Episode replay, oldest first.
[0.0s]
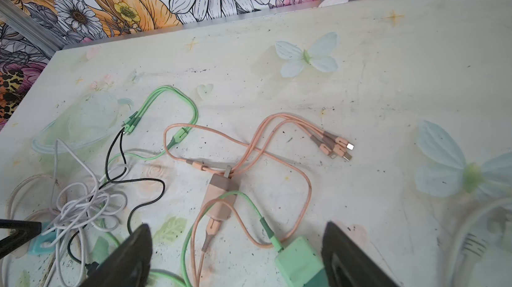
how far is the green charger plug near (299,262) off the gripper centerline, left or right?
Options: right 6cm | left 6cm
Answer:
right 6cm
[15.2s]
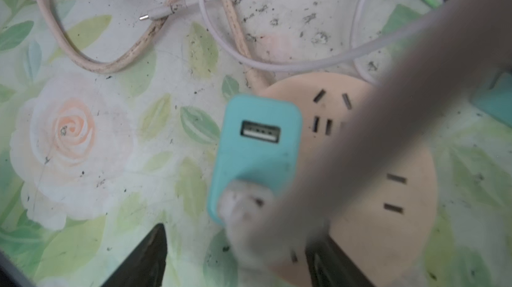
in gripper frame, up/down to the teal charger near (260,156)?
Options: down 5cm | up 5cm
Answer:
up 5cm
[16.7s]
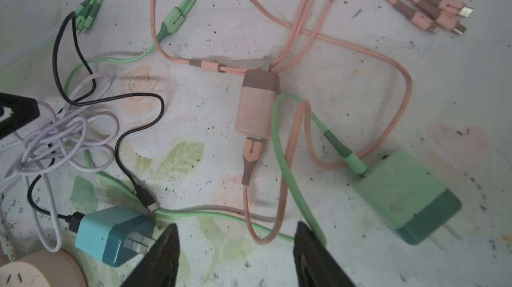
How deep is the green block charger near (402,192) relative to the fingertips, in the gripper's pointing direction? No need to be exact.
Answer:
4cm
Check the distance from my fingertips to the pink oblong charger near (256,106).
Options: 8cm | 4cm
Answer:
8cm
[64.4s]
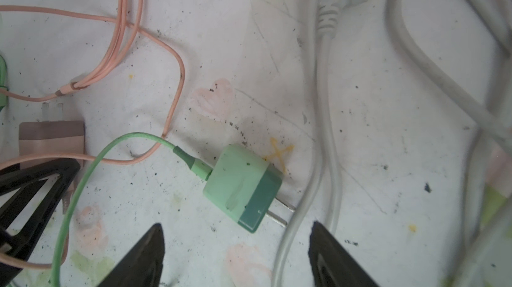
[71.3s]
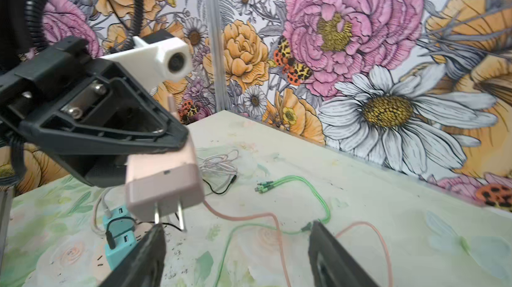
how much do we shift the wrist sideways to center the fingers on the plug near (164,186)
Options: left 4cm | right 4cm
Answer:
left 4cm
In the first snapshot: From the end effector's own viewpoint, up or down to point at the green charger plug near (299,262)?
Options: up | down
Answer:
down
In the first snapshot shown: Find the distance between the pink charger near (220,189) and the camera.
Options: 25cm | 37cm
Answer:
25cm
